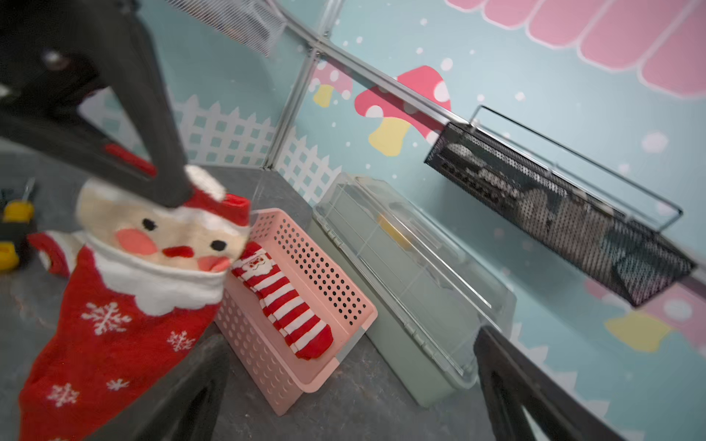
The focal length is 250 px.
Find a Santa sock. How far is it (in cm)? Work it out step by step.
Pixel: (305, 331)
Edge pixels: (265, 315), (295, 290)
Size in pixels = √((295 - 265)² + (315 - 290)²) = 39 px
True size ≈ 6.9 cm
Distance from the camera = focal length · true size / size in pixels = 250 · 6.9 / 39 = 44.2 cm
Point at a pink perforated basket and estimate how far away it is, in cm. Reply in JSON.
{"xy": [285, 375], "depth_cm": 29.9}
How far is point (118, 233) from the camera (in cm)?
13.1
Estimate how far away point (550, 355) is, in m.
0.548
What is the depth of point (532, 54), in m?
0.531
